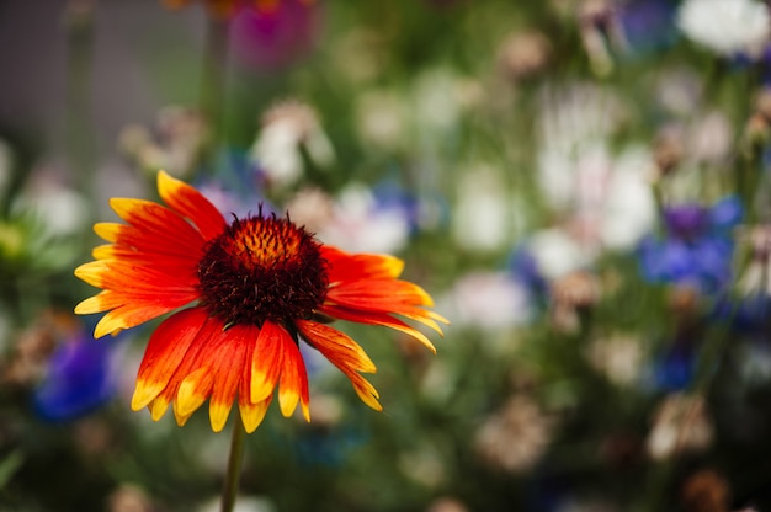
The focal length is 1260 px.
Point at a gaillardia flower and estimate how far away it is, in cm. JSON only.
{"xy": [238, 304], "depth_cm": 24.4}
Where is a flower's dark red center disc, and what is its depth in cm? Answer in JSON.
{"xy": [262, 272], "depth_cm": 24.7}
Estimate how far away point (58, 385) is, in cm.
32.3
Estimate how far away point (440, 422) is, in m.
0.340
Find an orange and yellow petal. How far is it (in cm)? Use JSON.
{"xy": [377, 321], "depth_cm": 24.1}
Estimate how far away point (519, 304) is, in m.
0.357
